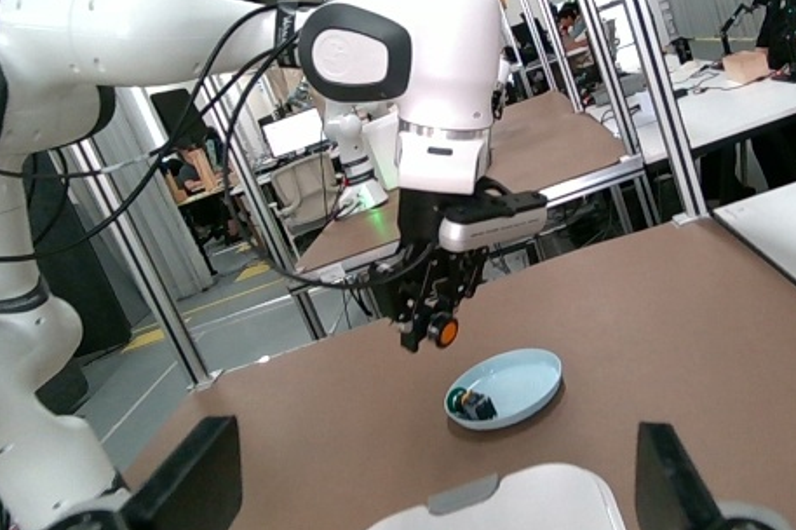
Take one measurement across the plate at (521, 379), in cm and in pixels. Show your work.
Physical span ≈ 18.3 cm
Edge pixels: (449, 417), (560, 362)
Apparent span = √((560 − 449)² + (417 − 362)²) = 124 px
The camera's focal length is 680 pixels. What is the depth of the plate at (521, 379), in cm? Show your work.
Distance = focal length × physical span / apparent span = 680 × 18.3 / 124 = 100.4 cm
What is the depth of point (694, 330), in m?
1.01
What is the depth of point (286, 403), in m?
1.25
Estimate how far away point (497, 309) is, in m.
1.33
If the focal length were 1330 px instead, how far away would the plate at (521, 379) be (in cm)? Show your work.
Distance = focal length × physical span / apparent span = 1330 × 18.3 / 124 = 196.3 cm
